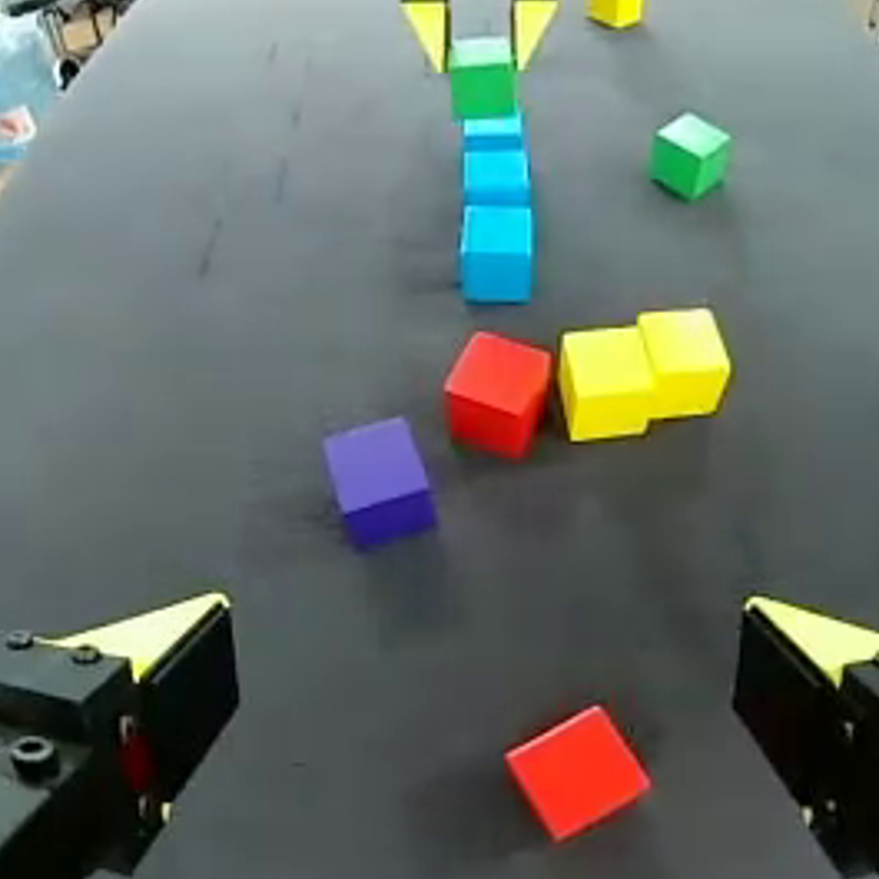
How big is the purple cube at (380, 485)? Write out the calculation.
True size ~ 3.8 cm
Edge pixels: (364, 429), (394, 534)
Apparent size = sqrt((394 - 364)**2 + (534 - 429)**2) = 109 px
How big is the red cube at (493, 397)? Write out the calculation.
True size ~ 3.9 cm
Edge pixels: (479, 445), (511, 343)
Apparent size = sqrt((511 - 479)**2 + (445 - 343)**2) = 107 px
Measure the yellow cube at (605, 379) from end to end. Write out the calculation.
True size ~ 4.0 cm
Edge pixels: (601, 329), (610, 435)
Apparent size = sqrt((610 - 601)**2 + (435 - 329)**2) = 106 px
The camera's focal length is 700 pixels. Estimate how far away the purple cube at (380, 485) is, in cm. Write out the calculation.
Distance = focal length * true size / apparent size = 700 * 3.8 / 109 = 24.4 cm
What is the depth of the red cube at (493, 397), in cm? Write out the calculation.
Distance = focal length * true size / apparent size = 700 * 3.9 / 107 = 25.5 cm
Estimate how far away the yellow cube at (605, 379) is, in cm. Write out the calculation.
Distance = focal length * true size / apparent size = 700 * 4.0 / 106 = 26.4 cm
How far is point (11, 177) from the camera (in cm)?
40.3
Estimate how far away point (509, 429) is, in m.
0.250
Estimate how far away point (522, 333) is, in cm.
30.1
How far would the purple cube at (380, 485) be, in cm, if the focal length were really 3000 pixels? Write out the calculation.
Distance = focal length * true size / apparent size = 3000 * 3.8 / 109 = 104.6 cm
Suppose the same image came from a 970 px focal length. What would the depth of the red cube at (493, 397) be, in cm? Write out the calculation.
Distance = focal length * true size / apparent size = 970 * 3.9 / 107 = 35.4 cm
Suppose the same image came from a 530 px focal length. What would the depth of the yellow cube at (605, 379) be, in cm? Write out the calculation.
Distance = focal length * true size / apparent size = 530 * 4.0 / 106 = 20.0 cm
